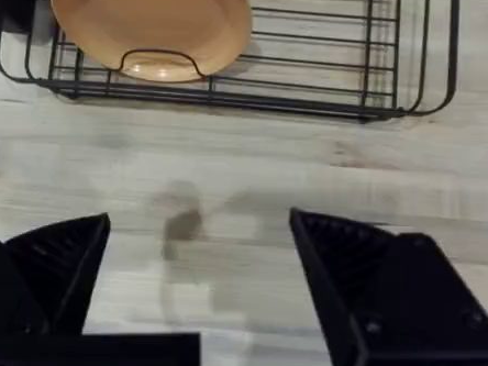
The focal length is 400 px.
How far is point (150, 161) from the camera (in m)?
0.443
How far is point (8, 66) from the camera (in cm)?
45.8
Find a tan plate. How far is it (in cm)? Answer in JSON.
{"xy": [129, 26], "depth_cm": 39.5}
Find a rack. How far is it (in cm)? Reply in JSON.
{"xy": [319, 64], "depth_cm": 44.7}
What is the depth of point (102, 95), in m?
0.446
